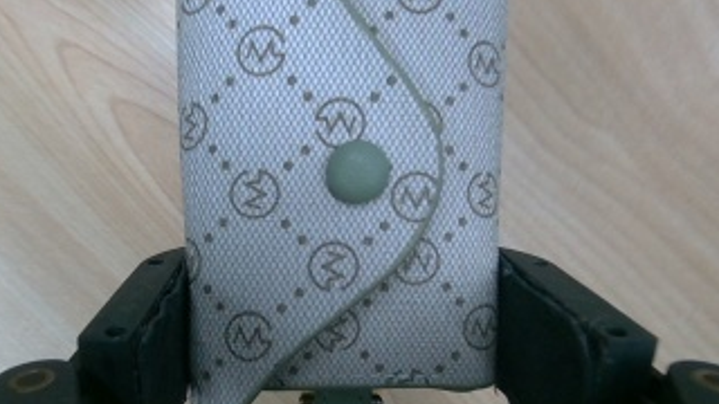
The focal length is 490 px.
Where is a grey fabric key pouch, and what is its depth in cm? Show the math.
Pixel: (342, 182)
Edges: (185, 202), (497, 202)
Size in pixels = 497 - 185 = 312 px
True size: about 5.4 cm
Depth = focal length * true size / size in pixels = 490 * 5.4 / 312 = 8.5 cm
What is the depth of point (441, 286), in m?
0.084
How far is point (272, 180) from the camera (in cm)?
8.0
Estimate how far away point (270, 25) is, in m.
0.078
